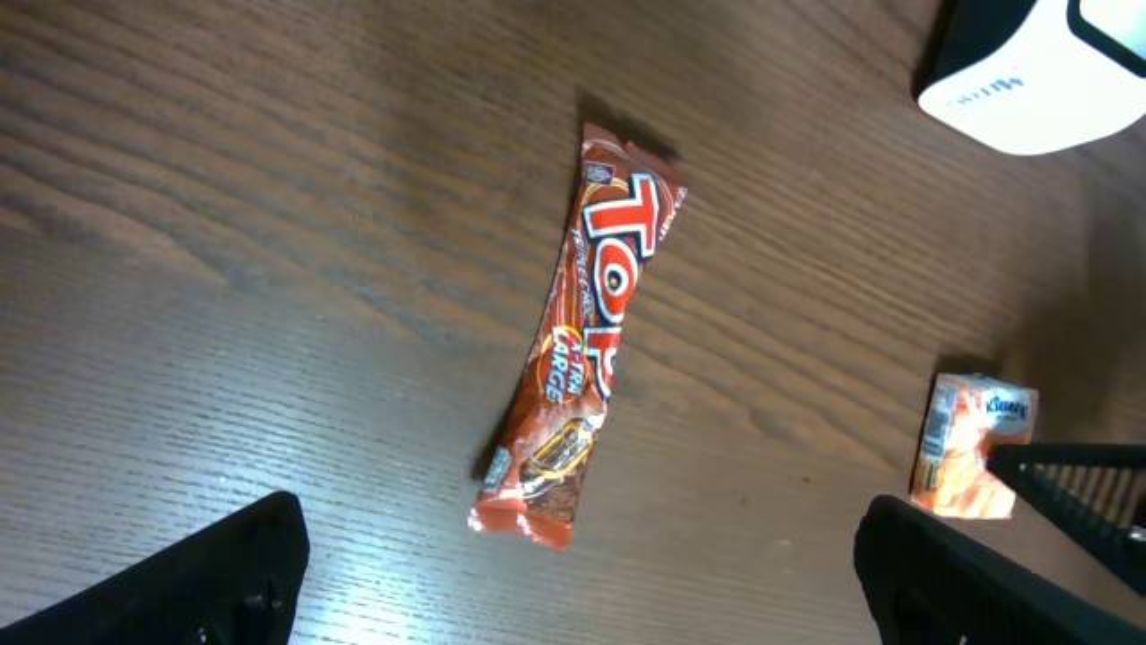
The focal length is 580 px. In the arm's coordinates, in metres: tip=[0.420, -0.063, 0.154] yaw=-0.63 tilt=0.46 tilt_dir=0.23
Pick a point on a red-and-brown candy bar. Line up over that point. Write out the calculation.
Red-and-brown candy bar: pixel (577, 341)
Where the gripper would land: (457, 363)
Gap right in the image ≈ 0.047 m
Gap up in the image ≈ 0.011 m
Image right, in the arm's axes = (cos(yaw), sin(yaw)) = (cos(-0.63), sin(-0.63)) = (0.808, -0.589)
Image up, in the arm's axes = (-sin(yaw), cos(yaw)) = (0.589, 0.808)
Move = gap right × image right + gap up × image up = 0.047 × (0.808, -0.589) + 0.011 × (0.589, 0.808) = (0.044, -0.019) m
Goal = tip + move = (0.420, -0.063) + (0.044, -0.019) = (0.464, -0.082) m
Length of the move = √(0.044² + (-0.019)²) = 0.048 m
Lined up before moving (within 0.02 m)? 0.048 ≥ 0.02, so no
